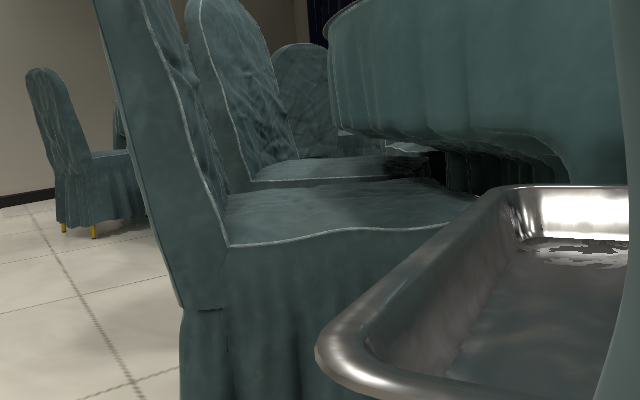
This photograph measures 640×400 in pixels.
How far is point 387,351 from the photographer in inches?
8.29

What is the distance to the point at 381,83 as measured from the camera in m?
0.768

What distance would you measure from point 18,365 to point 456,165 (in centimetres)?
122.0

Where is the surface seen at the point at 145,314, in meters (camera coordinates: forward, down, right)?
(1.644, 0.365, -0.557)

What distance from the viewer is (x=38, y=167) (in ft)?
14.879

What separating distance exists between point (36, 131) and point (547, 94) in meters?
4.839

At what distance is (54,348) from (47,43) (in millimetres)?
3971

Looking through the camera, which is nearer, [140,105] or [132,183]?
[140,105]

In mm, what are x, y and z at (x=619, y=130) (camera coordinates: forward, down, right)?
(491, -66, 286)

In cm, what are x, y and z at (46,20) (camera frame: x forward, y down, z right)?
(454.5, -158.4, -241.3)

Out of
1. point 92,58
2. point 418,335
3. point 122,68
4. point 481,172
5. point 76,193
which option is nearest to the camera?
point 418,335

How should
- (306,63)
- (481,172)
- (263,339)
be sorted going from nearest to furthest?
(263,339) < (481,172) < (306,63)

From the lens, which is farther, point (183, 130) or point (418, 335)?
point (183, 130)

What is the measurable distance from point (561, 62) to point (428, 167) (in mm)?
942

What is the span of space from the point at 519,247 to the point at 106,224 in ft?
10.362

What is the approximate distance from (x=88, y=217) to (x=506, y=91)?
266.8cm

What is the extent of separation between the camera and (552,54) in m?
0.528

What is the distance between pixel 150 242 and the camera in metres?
2.639

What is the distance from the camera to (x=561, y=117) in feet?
1.725

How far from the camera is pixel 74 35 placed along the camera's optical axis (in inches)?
187.29

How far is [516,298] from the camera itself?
339 mm

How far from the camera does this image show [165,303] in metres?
1.730

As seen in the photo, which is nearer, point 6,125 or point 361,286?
point 361,286
